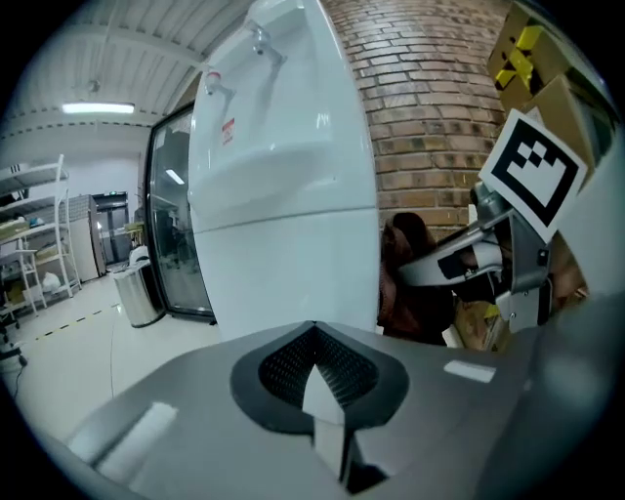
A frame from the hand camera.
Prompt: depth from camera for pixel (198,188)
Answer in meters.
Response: About 0.141 meters

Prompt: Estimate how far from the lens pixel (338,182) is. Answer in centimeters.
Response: About 10.4 centimeters

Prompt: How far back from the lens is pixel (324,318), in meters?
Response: About 0.135 meters

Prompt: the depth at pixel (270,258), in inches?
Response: About 5.8 inches

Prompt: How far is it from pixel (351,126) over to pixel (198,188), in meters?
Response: About 0.171 meters

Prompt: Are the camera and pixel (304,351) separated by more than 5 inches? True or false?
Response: False

